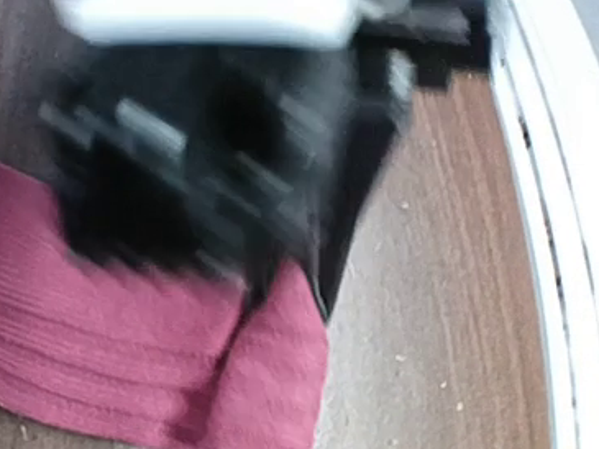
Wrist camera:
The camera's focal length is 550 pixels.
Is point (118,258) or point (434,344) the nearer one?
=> point (118,258)
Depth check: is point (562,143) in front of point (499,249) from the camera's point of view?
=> no
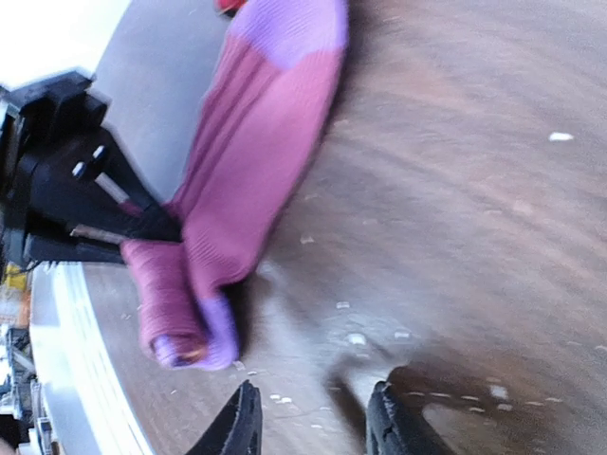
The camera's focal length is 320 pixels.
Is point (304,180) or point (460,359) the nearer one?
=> point (460,359)
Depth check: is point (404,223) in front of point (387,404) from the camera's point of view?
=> no
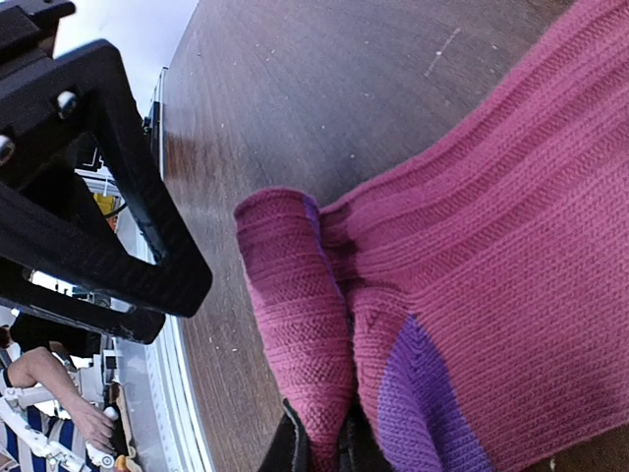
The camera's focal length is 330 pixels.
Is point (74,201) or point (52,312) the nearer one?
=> point (52,312)
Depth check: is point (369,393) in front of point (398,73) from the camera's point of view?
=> yes
